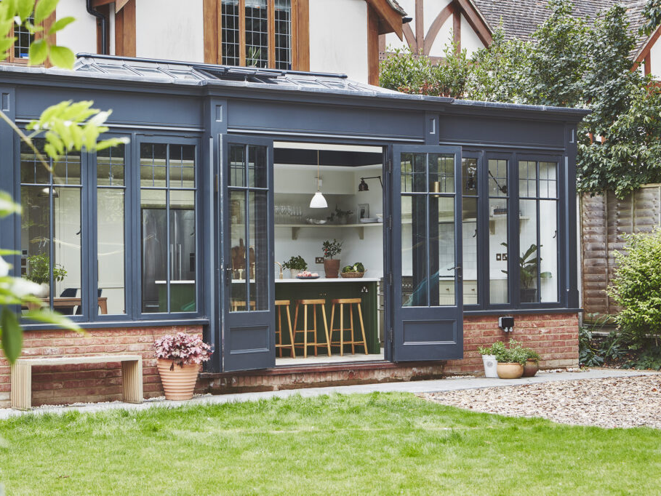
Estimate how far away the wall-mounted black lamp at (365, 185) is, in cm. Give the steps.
Edge pixels: (358, 186), (383, 184)
Physical size ≈ 39.0 cm
Apparent size = √((383 − 358)² + (186 − 184)²) = 25 px
Focal length ≈ 870 px
Distance = focal length × physical size / apparent size = 870 × 39.0 / 25 = 1357.2 cm
